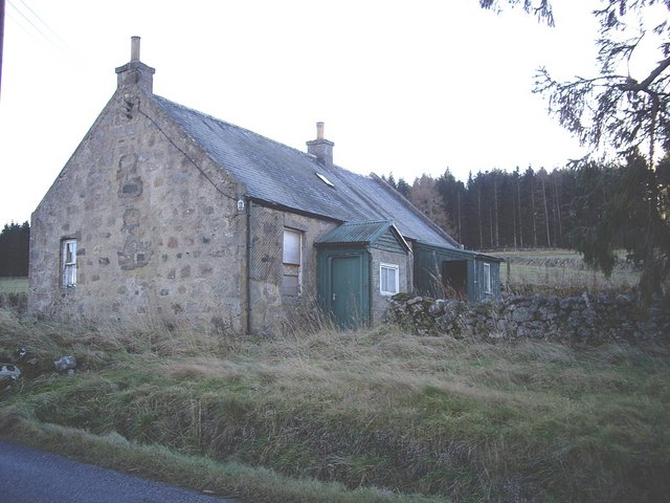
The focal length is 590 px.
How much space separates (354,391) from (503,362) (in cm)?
250

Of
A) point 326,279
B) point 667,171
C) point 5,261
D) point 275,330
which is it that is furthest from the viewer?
point 5,261

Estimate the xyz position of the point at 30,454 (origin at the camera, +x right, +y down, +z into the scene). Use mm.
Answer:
(-3552, 2366, 6844)

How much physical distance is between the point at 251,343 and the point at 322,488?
706cm

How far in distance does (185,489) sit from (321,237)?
11.6 metres

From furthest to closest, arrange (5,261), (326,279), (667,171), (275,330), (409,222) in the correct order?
(5,261), (409,222), (326,279), (275,330), (667,171)

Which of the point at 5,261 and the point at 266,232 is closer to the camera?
the point at 266,232

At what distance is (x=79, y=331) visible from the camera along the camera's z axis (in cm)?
1261

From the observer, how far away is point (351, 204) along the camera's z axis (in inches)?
807

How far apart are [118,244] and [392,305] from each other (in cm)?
817

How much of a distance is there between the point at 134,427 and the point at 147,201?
930 centimetres

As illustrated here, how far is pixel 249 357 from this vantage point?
10.4m

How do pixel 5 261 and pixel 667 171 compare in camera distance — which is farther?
pixel 5 261

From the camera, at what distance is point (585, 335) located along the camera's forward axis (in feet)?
32.9

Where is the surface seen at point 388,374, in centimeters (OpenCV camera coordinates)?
(72, 164, 782)

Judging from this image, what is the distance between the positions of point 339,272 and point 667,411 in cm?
1104

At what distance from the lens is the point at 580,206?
29.0ft

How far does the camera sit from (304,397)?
7.36 m

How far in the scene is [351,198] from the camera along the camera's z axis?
2172 centimetres

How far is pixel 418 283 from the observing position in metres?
21.4

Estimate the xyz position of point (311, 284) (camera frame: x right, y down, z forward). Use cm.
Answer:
(-66, 93, 1653)

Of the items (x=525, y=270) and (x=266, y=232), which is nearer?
(x=266, y=232)

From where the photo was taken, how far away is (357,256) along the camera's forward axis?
641 inches
